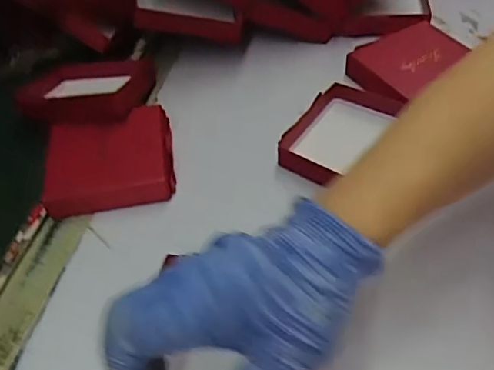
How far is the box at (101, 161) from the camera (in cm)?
41.0
